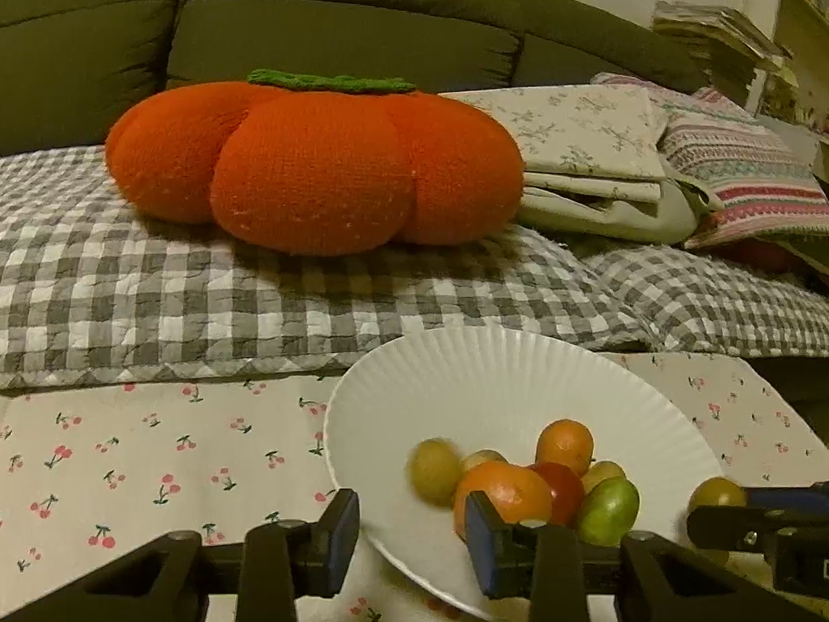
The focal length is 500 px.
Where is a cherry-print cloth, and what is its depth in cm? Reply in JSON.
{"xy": [8, 497], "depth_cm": 19.0}
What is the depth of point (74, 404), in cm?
25.1
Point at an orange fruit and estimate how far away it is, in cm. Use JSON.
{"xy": [565, 443], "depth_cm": 24.9}
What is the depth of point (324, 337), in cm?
30.7
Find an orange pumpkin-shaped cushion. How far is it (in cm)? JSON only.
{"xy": [294, 171], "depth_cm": 26.8}
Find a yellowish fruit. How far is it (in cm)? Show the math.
Position in the image: (435, 471)
Endpoints: (423, 499), (445, 440)
Apparent span = sqrt((445 - 423)**2 + (499 - 440)**2) = 63 px
Actual span ~ 3.0 cm
Depth = focal length * actual span / apparent span = 500 * 3.0 / 63 = 23.8 cm
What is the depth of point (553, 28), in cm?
74.6
